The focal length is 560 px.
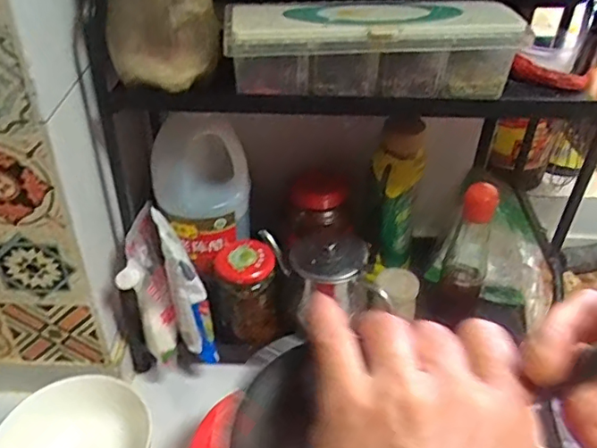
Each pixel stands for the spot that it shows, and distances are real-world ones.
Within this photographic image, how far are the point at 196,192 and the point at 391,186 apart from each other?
0.245m

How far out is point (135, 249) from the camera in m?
0.641

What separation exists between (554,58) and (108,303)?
1.918 ft

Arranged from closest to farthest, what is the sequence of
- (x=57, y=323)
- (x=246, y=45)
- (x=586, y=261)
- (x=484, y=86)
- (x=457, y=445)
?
(x=457, y=445) < (x=246, y=45) < (x=484, y=86) < (x=57, y=323) < (x=586, y=261)

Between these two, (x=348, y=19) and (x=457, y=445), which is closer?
(x=457, y=445)

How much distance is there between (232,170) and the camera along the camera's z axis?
67.5 cm

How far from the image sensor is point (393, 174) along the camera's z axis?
709 mm

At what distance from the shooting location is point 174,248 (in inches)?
24.40

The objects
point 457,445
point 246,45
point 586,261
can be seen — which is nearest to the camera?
point 457,445

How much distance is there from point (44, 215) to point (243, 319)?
265 mm

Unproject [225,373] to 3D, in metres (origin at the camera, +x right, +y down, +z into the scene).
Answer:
(-0.092, 0.189, 0.712)

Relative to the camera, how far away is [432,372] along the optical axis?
0.665ft

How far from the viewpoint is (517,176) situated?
2.680ft

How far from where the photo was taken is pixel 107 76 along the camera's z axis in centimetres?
54.2

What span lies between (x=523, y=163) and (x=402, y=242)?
220 mm

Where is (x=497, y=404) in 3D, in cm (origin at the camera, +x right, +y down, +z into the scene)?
(6.8, 6.2, 19.3)

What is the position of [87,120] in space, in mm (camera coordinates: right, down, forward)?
(-217, -107, 577)

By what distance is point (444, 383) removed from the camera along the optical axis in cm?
19.3

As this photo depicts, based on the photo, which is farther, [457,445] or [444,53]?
[444,53]

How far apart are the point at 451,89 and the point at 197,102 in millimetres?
250

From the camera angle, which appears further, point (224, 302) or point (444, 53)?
point (224, 302)

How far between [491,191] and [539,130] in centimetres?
15.6

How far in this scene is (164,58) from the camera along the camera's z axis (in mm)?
525
